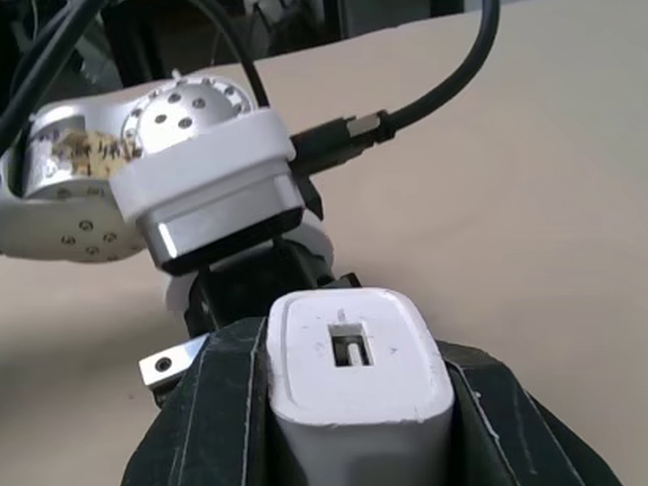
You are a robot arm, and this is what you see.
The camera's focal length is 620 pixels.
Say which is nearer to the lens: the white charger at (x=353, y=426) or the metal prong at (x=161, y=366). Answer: The white charger
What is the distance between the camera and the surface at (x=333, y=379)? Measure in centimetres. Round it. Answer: Roughly 7 cm
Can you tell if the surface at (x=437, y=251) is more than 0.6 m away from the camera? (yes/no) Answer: No
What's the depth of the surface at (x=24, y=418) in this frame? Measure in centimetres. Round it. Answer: Roughly 27 cm
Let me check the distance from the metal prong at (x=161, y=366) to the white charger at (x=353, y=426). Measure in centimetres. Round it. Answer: Roughly 15 cm
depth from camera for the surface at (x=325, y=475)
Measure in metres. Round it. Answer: Roughly 0.07 m
